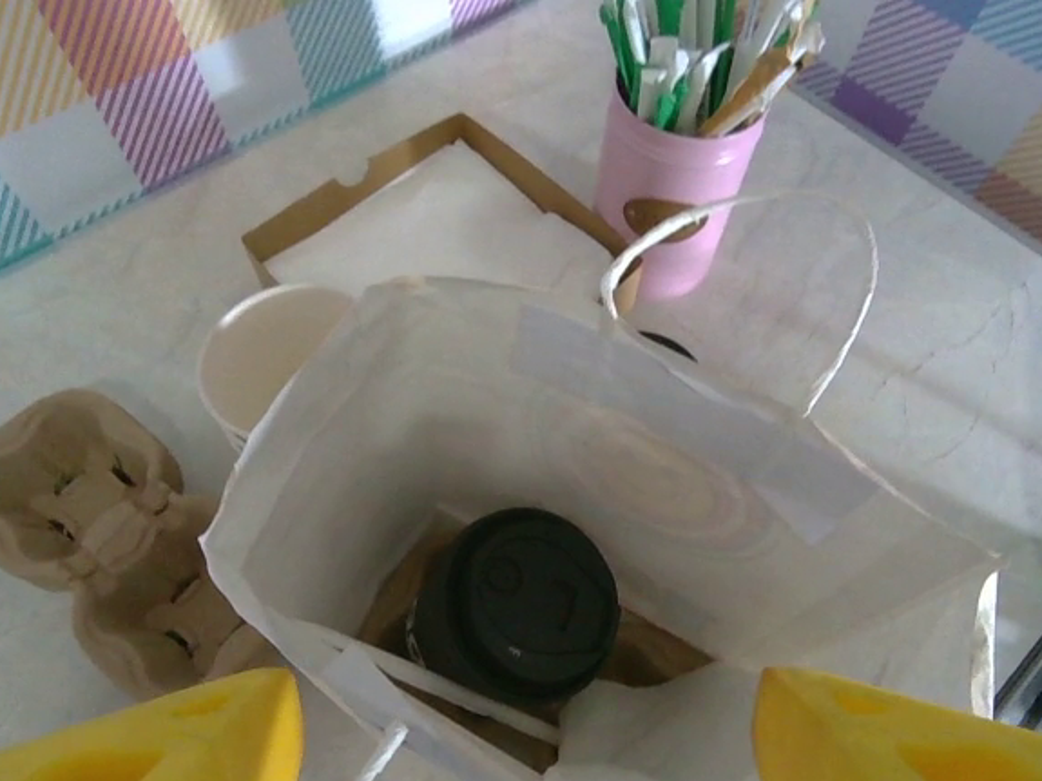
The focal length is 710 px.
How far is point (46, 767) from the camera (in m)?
0.067
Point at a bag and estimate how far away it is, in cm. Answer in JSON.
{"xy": [676, 455], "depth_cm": 27.0}
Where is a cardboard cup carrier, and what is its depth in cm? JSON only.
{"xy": [87, 546], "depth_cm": 39.6}
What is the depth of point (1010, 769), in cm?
6.7
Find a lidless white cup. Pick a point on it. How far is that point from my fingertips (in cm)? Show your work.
Where the fingertips would meet: pixel (526, 706), depth ≈ 9.3 cm
Lidless white cup: pixel (274, 363), depth ≈ 35.6 cm
Forward = object depth - fingertip depth = 35.6 - 9.3 = 26.3 cm
Right of the fingertips ≈ -12.4 cm
Down from the fingertips ≈ -7.2 cm
Total distance = √(forward² + right² + down²) = √(26.3² + (-12.4)² + (-7.2)²) = 30.0 cm
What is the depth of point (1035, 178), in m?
0.648
